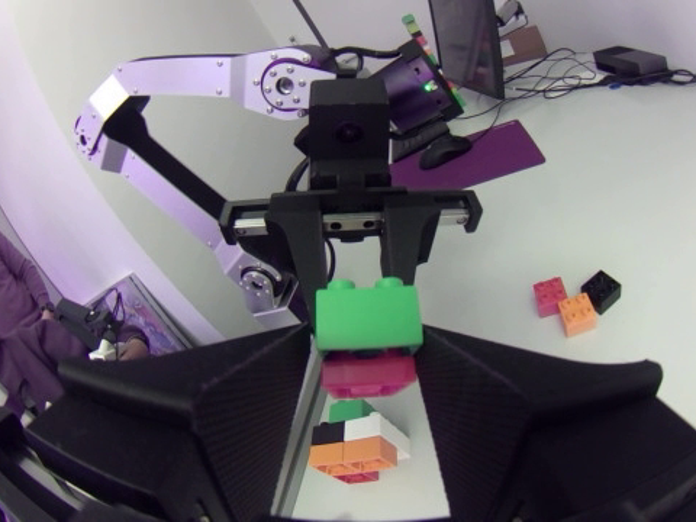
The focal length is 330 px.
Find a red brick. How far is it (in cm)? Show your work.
Pixel: (369, 376)
Opposite edges: (320, 375), (415, 372)
Apparent size = √((415 − 320)² + (375 − 372)²) = 95 px
True size ≈ 3.1 cm
Distance = focal length × true size / apparent size = 330 × 3.1 / 95 = 10.8 cm
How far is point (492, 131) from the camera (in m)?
0.689
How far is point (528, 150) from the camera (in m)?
0.547
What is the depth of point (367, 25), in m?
2.059
